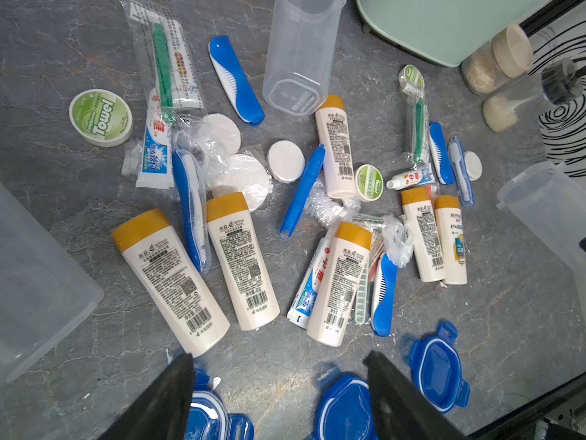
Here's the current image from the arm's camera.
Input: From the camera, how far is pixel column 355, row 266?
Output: 26.1 cm
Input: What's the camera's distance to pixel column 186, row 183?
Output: 21.3 cm
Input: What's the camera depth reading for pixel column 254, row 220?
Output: 26.0 cm
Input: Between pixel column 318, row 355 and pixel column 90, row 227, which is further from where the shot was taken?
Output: pixel column 318, row 355
